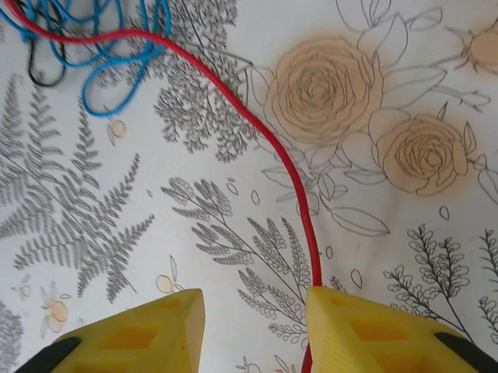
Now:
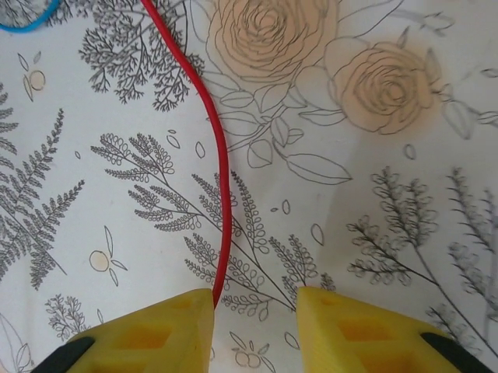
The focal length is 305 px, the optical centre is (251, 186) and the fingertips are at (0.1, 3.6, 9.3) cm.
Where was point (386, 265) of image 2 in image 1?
[418, 311]
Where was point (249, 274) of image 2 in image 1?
[294, 307]
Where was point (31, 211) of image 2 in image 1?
[109, 237]
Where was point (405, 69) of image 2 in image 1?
[443, 139]
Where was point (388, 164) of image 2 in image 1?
[424, 222]
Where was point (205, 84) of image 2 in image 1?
[262, 141]
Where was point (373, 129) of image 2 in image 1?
[411, 190]
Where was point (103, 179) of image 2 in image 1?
[170, 216]
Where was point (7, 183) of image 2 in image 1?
[91, 212]
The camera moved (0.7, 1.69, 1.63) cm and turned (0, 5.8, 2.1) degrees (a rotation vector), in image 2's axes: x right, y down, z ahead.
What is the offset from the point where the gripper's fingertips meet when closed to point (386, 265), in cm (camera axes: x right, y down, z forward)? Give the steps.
Same point in image 1: (418, 311)
Lens distortion: small
Without the rotation = (418, 311) rotated by (0, -5.8, -2.1) degrees = (384, 300)
Disparity in y = 300 - 265 = 35 px
Pixels from centre = 300 - 186 = 114 px
Depth = (focal length × move down - pixels from centre × move ahead) / disparity = (305 × 1.69 - 114 × 1.63) / 35 = (515.45 - 185.82) / 35 = 329.63 / 35 = 9.4 cm
Right of the camera = (x - centre x) × depth / focal length = (386 - 251) × 9.4 / 305 = 4.2 cm
Down from the camera = (y - centre y) × depth / focal length = (265 - 186) × 9.4 / 305 = 2.4 cm
Offset = (right, down, depth) - fingertips = (4.2, 2.4, 9.4) - (0.1, 3.6, 9.3) = (4.1, -1.2, 0.1) cm
Between the fingers? maybe
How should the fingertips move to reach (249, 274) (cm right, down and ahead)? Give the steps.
Same point in image 1: (294, 307)
Lens distortion: small
Without the rotation = (294, 307) rotated by (0, -5.8, -2.1) degrees = (267, 305)
Disparity in y = 305 - 274 = 31 px
Pixels from centre = 305 - 186 = 119 px
Depth = (focal length × move down - pixels from centre × move ahead) / disparity = (305 × 1.69 - 119 × 1.63) / 31 = (515.45 - 193.97) / 31 = 321.48 / 31 = 10.4 cm
Right of the camera = (x - centre x) × depth / focal length = (249 - 251) × 10.4 / 305 = -0.1 cm
Down from the camera = (y - centre y) × depth / focal length = (274 - 186) × 10.4 / 305 = 3.0 cm
Offset = (right, down, depth) - fingertips = (-0.1, 3.0, 10.4) - (0.1, 3.6, 9.3) = (-0.2, -0.6, 1.1) cm
Between the fingers? maybe
